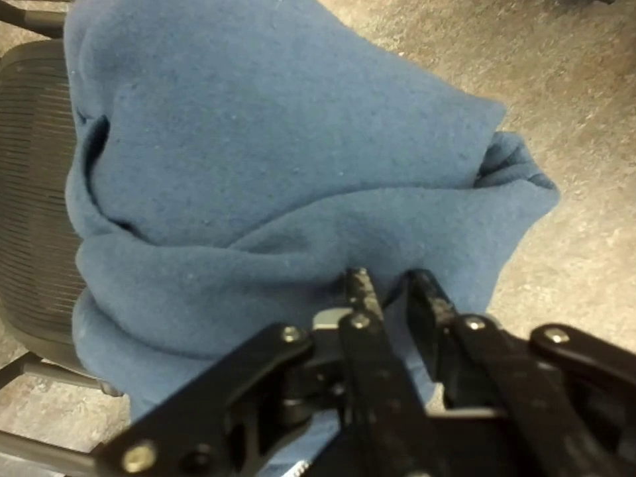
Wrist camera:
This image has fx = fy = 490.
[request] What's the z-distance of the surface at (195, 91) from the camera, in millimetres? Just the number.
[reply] 176
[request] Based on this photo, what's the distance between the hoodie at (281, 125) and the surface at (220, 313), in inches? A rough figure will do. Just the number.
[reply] 3
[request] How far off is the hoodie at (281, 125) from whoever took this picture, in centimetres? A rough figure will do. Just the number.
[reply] 17
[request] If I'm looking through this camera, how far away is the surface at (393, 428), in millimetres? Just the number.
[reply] 83
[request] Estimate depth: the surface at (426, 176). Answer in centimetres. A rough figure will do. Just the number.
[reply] 17
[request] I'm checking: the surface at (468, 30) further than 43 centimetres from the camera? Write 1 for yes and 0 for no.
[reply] 1
